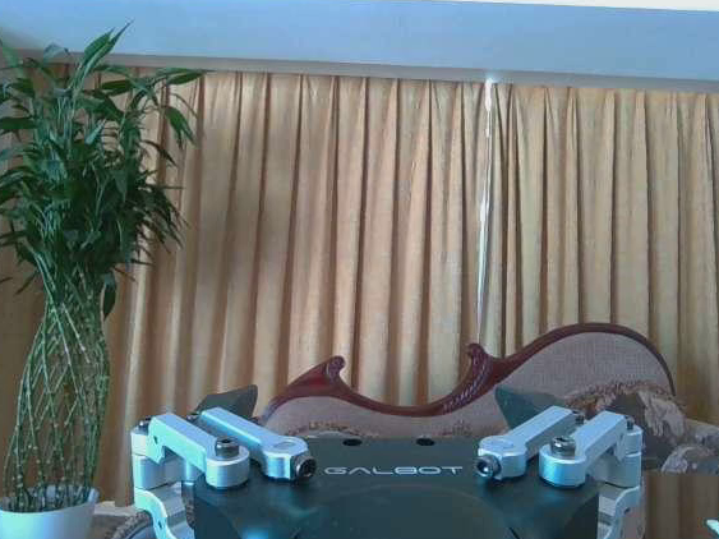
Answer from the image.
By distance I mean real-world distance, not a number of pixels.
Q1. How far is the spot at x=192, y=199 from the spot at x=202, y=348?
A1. 0.77 meters

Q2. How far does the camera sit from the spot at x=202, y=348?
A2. 2.53 meters

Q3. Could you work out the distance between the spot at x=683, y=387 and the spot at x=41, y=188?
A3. 3.03 meters

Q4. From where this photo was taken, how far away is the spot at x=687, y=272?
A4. 2.64 meters

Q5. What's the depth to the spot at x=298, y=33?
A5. 2.17 meters

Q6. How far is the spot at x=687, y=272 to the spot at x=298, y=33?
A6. 2.29 meters

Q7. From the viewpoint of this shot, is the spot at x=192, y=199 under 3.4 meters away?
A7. Yes

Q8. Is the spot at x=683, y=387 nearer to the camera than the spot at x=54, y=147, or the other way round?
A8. The spot at x=54, y=147

